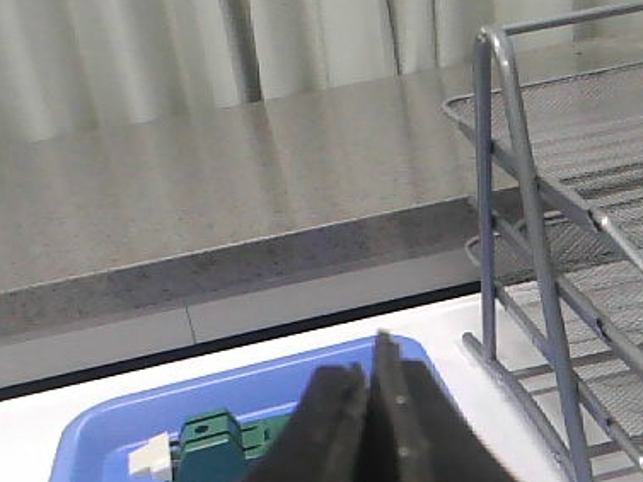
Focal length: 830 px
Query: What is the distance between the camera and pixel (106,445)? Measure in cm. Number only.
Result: 61.3
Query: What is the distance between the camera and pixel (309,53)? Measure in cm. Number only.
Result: 132.5
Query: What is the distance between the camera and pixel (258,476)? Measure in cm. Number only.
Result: 8.3
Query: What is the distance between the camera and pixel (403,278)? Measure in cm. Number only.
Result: 75.1
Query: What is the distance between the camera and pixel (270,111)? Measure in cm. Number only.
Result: 123.2
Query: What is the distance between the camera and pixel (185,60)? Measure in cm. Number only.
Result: 130.4
